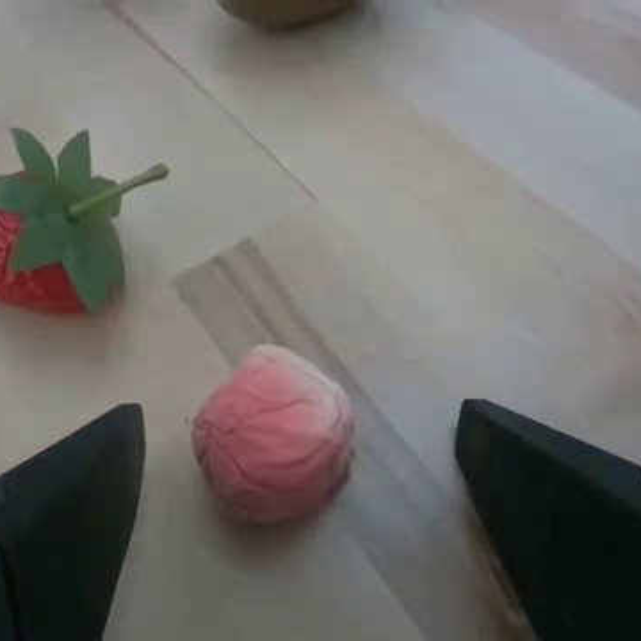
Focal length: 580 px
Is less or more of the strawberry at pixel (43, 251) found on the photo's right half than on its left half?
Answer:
less
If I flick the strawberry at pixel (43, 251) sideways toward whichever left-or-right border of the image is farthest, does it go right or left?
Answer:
right
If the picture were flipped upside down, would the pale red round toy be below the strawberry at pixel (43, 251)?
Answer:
no
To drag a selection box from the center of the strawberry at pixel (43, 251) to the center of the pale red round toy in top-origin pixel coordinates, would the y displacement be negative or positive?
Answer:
positive
